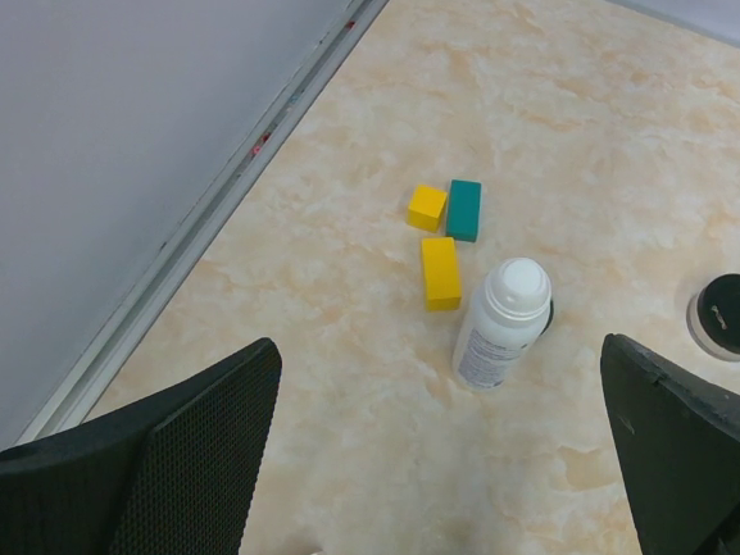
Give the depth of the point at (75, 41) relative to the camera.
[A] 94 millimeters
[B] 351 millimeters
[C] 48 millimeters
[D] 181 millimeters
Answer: [B] 351 millimeters
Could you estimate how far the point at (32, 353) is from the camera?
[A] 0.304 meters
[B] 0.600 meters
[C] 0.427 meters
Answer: [C] 0.427 meters
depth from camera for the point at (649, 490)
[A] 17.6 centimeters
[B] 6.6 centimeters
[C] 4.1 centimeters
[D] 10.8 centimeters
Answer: [D] 10.8 centimeters
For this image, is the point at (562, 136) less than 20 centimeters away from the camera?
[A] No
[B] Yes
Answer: [A] No
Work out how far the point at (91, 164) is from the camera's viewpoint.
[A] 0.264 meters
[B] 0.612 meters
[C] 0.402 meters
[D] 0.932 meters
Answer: [C] 0.402 meters
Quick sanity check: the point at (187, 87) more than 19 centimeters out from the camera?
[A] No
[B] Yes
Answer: [B] Yes
